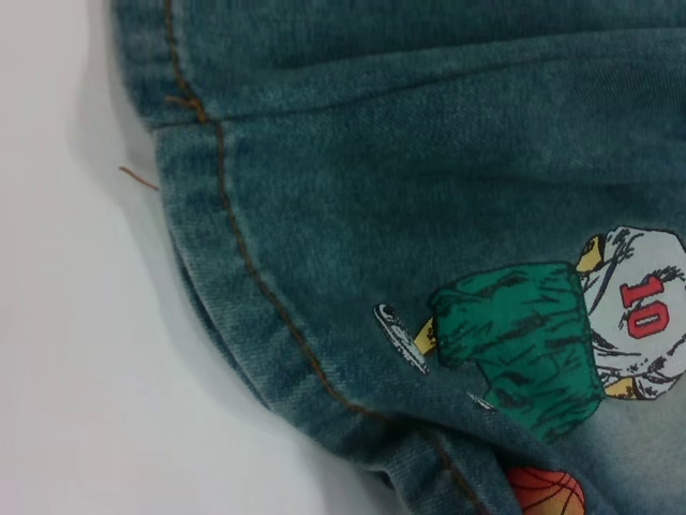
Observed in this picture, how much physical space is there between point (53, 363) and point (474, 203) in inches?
5.03

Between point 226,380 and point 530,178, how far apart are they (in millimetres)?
109

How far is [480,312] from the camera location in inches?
8.10

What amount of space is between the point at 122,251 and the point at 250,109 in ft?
0.156

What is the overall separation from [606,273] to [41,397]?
0.592 feet

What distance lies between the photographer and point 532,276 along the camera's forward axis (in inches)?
8.48

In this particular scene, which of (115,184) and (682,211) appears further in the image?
(682,211)

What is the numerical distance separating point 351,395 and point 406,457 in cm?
2.3

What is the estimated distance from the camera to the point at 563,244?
0.222 m

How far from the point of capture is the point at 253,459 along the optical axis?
0.173 meters

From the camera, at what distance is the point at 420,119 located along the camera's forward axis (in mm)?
181

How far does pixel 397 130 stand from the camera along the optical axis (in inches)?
7.06

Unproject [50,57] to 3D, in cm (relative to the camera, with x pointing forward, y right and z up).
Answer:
(15.8, -6.8, 4.9)

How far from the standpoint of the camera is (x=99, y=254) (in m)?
0.161

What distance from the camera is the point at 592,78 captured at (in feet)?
0.669

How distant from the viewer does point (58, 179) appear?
15.8cm

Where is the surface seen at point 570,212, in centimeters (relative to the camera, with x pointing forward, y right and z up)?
(22.2, 7.9, 1.6)

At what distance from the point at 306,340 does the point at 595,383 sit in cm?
10.8

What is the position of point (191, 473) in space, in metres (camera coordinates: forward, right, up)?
(0.167, -0.037, -0.054)

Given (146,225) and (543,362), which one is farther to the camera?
(543,362)

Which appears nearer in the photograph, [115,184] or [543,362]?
[115,184]
